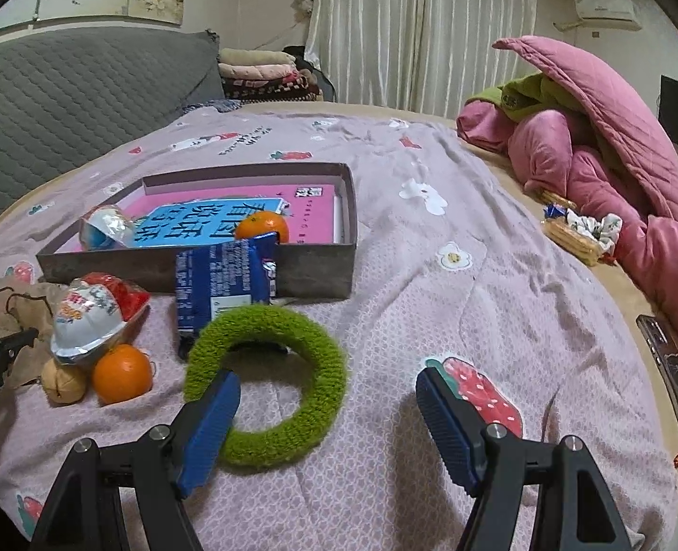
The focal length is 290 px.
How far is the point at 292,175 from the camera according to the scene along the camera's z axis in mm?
364

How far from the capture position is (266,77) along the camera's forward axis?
1.562 metres

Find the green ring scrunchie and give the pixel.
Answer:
(267, 386)

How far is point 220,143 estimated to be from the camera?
569mm

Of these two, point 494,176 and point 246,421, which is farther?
point 494,176

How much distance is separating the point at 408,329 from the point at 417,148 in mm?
537

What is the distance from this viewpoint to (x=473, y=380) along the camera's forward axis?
0.466 feet

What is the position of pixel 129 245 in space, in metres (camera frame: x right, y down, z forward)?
(-0.172, -0.028, 0.195)

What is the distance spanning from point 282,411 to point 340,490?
4.7 centimetres

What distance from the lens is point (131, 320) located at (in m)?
0.143

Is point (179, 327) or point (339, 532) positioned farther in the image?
point (179, 327)

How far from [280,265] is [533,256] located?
0.801 feet

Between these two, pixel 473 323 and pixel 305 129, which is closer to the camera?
pixel 473 323

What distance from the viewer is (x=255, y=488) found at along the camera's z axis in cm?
9.3

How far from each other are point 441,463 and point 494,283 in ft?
0.532

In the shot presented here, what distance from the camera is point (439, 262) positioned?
24.3cm

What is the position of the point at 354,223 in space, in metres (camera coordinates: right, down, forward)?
(0.011, -0.036, 0.203)

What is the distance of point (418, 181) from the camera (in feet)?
1.347
